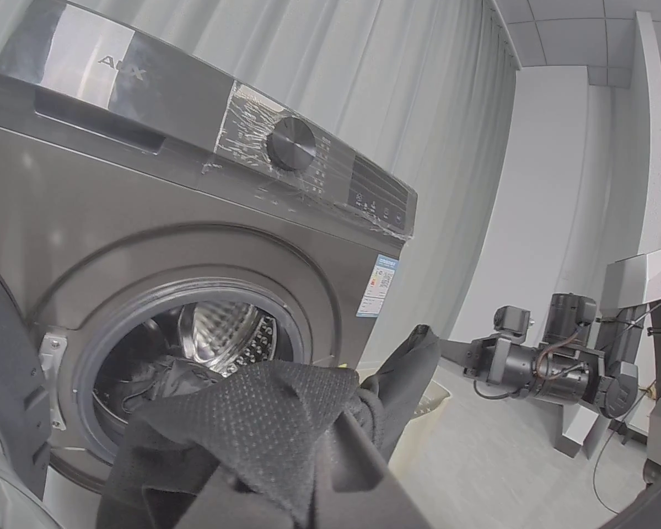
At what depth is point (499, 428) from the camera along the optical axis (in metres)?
1.443

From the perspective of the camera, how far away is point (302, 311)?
0.420 metres

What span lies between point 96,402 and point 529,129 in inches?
124.93

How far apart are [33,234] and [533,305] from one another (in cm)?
273.5

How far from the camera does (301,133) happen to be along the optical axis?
30.0 centimetres

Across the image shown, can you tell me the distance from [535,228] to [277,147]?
2.564m

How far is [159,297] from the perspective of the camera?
26.9 centimetres

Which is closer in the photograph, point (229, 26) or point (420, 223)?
point (229, 26)

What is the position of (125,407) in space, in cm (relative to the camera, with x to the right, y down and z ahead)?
(-33.5, 25.3, 38.7)

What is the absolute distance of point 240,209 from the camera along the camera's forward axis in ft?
0.958

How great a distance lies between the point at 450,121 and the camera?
1522 millimetres

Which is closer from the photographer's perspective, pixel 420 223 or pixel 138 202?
pixel 138 202

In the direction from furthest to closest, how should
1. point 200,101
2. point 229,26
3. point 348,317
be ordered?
point 229,26, point 348,317, point 200,101

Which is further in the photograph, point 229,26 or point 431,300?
point 431,300

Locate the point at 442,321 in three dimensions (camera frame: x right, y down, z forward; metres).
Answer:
(0.907, 0.472, 2.267)

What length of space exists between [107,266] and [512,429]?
6.751 ft

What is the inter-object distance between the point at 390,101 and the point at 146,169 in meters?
1.207

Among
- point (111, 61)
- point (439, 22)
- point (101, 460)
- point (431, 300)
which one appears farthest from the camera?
point (431, 300)

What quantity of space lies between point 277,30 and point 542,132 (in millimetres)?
2528

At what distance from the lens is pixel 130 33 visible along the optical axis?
0.545 ft

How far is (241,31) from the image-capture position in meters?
0.647

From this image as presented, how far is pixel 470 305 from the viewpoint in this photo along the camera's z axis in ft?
7.947

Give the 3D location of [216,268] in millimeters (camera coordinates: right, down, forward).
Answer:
(-130, 7, 310)
